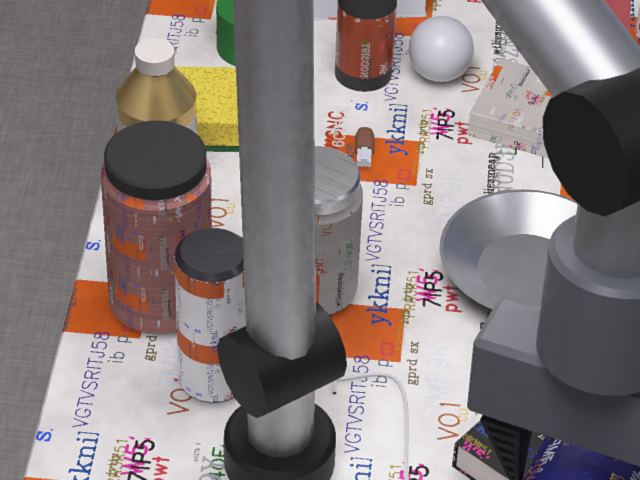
Compute the depth of the spot at pixel (226, 191) in camera coordinates.
1. 3.6 feet
2. 5.3 feet
3. 7.7 feet
4. 2.5 feet
-> 2. 5.3 feet
From this vantage point, how far off is the spot at pixel (361, 447)?
1. 2.4 feet
2. 8.8 feet
3. 4.6 feet
4. 16.8 feet
-> 3. 4.6 feet
Tell me how far into the scene the ball at (441, 48) sits, measured from the camera.
1. 5.5 feet
2. 11.5 feet
3. 1.2 feet
4. 2.6 feet
-> 1. 5.5 feet
